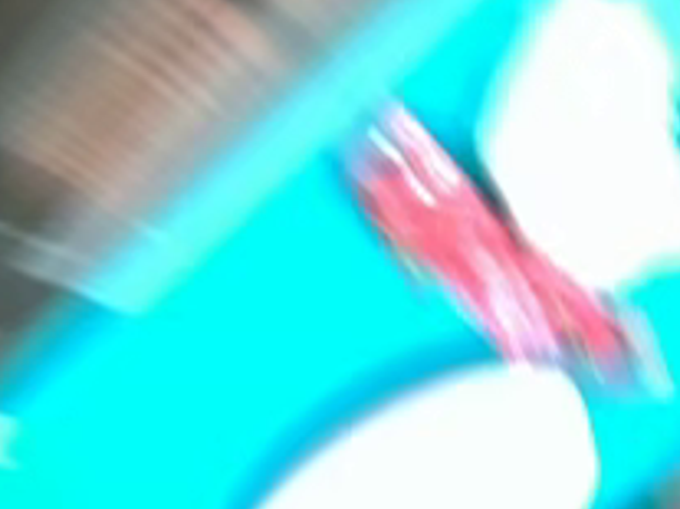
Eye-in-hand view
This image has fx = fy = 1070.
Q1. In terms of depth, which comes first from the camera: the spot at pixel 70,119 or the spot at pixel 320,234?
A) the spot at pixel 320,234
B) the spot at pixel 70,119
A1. B)

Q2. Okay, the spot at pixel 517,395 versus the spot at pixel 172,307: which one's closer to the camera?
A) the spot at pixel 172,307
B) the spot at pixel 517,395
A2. A)

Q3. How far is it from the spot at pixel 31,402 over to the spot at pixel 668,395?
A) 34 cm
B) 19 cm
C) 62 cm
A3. A)

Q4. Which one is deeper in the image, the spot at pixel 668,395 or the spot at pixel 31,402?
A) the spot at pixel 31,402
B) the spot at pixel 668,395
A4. B)

